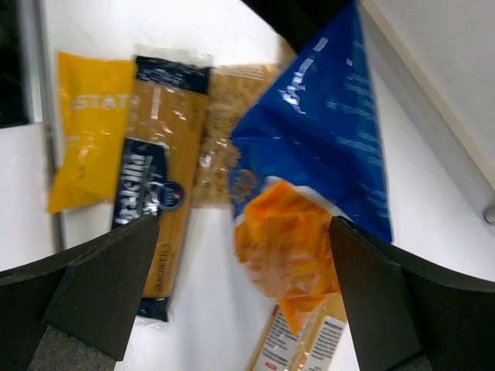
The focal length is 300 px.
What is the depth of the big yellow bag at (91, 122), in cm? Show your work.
Real size ≈ 16.8 cm
Edge pixels: (86, 204), (96, 58)
Apparent size = √((96 − 86)² + (204 − 58)²) = 146 px
Distance from the camera = focal length × real size ÷ apparent size = 300 × 16.8 ÷ 146 = 34.5 cm
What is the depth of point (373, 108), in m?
0.14
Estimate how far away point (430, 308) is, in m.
0.06
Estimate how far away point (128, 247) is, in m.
0.12
